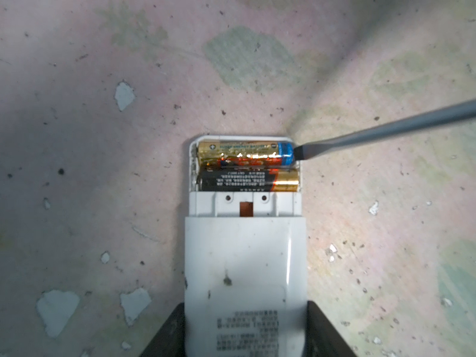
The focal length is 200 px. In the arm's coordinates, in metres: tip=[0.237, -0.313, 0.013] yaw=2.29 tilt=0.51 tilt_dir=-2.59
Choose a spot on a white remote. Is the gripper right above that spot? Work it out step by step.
White remote: pixel (245, 253)
Spot straight below the gripper: (242, 311)
Offset right in the image ≈ 0.000 m
Offset up in the image ≈ 0.028 m
Image right, in the arm's axes = (cos(yaw), sin(yaw)) = (cos(2.29), sin(2.29)) = (-0.659, 0.752)
Image up, in the arm's axes = (-sin(yaw), cos(yaw)) = (-0.752, -0.659)
Move = offset right × image right + offset up × image up = 0.000 × (-0.659, 0.752) + 0.028 × (-0.752, -0.659) = (-0.021, -0.018) m
New position = tip + move = (0.237, -0.313) + (-0.021, -0.018) = (0.216, -0.331) m
Distance to move = √((-0.021)² + (-0.018)²) = 0.028 m
Lined up (within 0.02 m)? 0.028 ≥ 0.02, so no
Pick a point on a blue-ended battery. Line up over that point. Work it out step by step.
Blue-ended battery: pixel (245, 151)
Spot straight below the gripper: (242, 311)
Offset right in the image ≈ 0.000 m
Offset up in the image ≈ 0.069 m
Image right, in the arm's axes = (cos(yaw), sin(yaw)) = (cos(2.29), sin(2.29)) = (-0.659, 0.752)
Image up, in the arm's axes = (-sin(yaw), cos(yaw)) = (-0.752, -0.659)
Move = offset right × image right + offset up × image up = 0.000 × (-0.659, 0.752) + 0.069 × (-0.752, -0.659) = (-0.052, -0.045) m
New position = tip + move = (0.237, -0.313) + (-0.052, -0.045) = (0.185, -0.358) m
Distance to move = √((-0.052)² + (-0.045)²) = 0.069 m
Lined up before moving (within 0.02 m)? 0.069 ≥ 0.02, so no
